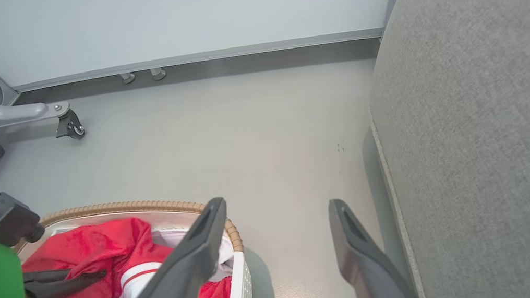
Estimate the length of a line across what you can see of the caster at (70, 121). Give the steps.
Actual size ≈ 6.1 cm
Opposite edges: (70, 137), (71, 110)
Size in pixels = √((71 - 70)² + (137 - 110)²) = 27 px
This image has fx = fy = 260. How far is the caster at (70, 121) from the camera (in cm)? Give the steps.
Depth = focal length · actual size / size in pixels = 260 · 6.1 / 27 = 58.7 cm
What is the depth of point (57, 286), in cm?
24.2
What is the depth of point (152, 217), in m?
0.31
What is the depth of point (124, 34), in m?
0.53
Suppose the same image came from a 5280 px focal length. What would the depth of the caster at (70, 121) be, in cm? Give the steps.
Depth = focal length · actual size / size in pixels = 5280 · 6.1 / 27 = 1192.9 cm
